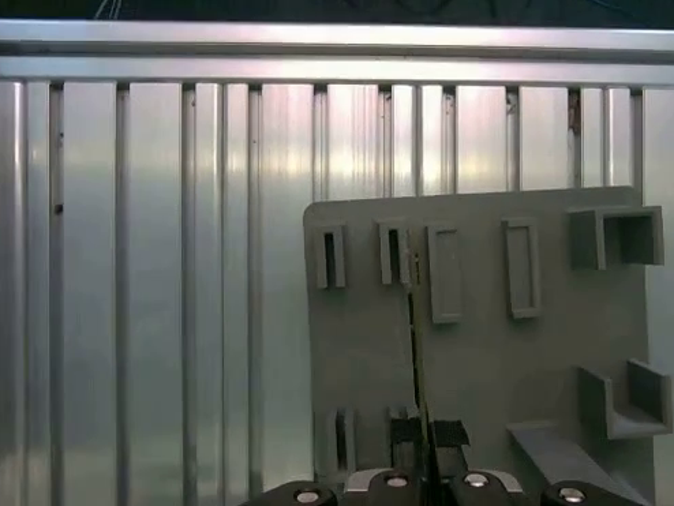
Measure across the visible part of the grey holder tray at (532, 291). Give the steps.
Real size ≈ 20.5 cm
Edges: (313, 359), (647, 342)
Size in pixels = sqrt((647 - 313)^2 + (359 - 342)^2) = 334 px
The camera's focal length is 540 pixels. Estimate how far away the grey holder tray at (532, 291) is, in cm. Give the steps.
Distance = focal length * real size / size in pixels = 540 * 20.5 / 334 = 33.1 cm
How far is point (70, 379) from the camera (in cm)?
32.4
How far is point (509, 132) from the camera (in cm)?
34.1
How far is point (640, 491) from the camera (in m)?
0.334
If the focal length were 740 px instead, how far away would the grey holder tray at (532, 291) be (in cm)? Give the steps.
Distance = focal length * real size / size in pixels = 740 * 20.5 / 334 = 45.4 cm
